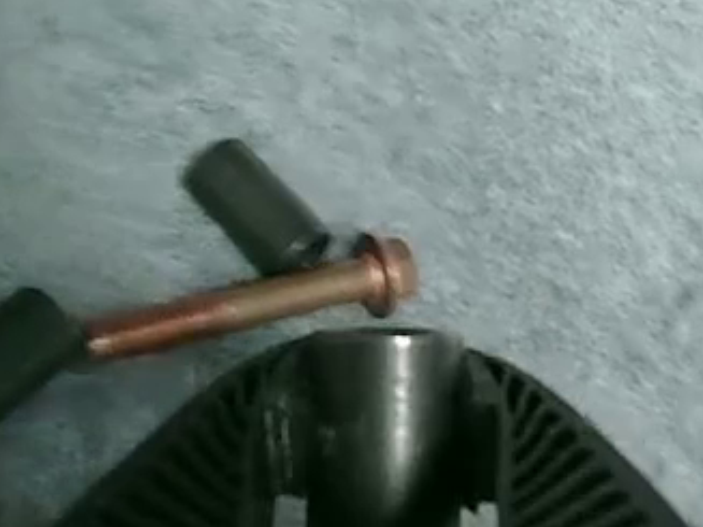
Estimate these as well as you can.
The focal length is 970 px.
The camera sees the smooth black sleeve at pixel (x=370, y=497) at a depth of 0.117 meters.
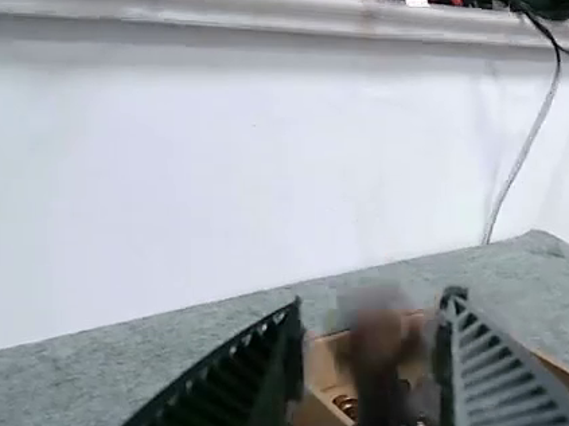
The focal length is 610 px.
The camera sees the ledge at pixel (x=176, y=2) at a depth of 0.437 meters.
